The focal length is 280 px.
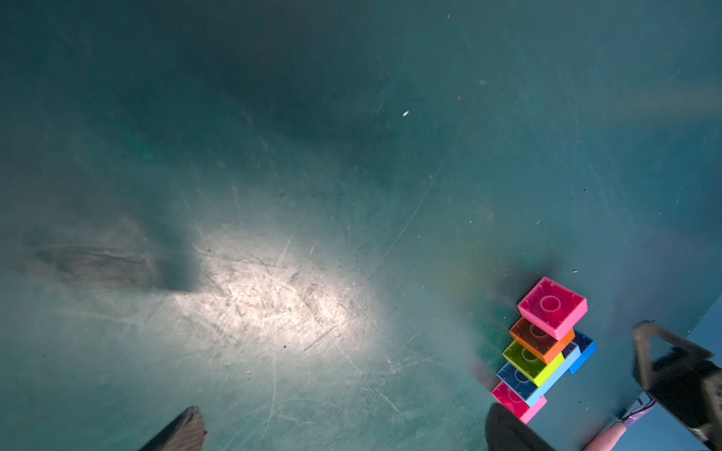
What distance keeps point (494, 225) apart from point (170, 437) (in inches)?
7.38

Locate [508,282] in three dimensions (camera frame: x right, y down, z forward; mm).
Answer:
(111, 41, 218)

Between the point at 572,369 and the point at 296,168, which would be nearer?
the point at 296,168

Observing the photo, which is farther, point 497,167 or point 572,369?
point 572,369

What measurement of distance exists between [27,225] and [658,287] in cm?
56.7

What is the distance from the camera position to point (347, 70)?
4.43 inches

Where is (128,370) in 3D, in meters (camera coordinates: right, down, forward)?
(-0.101, 0.059, 0.114)

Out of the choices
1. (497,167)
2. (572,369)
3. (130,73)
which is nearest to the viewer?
(130,73)

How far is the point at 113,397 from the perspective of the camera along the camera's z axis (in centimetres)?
11.5

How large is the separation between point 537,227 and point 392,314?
0.402 ft

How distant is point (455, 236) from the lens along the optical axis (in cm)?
17.4

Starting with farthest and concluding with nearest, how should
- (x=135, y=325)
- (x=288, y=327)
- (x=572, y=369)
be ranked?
(x=572, y=369) > (x=288, y=327) > (x=135, y=325)

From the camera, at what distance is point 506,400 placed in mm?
264

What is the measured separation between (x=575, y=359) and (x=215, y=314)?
29.7 centimetres

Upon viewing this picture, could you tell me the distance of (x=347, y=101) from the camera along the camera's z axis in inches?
4.59

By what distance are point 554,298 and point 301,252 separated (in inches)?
7.91

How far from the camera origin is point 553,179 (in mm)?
195

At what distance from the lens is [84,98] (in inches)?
3.20

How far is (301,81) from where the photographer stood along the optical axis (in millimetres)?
106

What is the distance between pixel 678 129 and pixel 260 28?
0.321m

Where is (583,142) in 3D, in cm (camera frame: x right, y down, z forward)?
(14.5, -5.0, 19.5)

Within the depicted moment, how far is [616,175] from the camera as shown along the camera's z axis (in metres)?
0.228

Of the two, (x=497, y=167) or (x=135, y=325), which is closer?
(x=135, y=325)
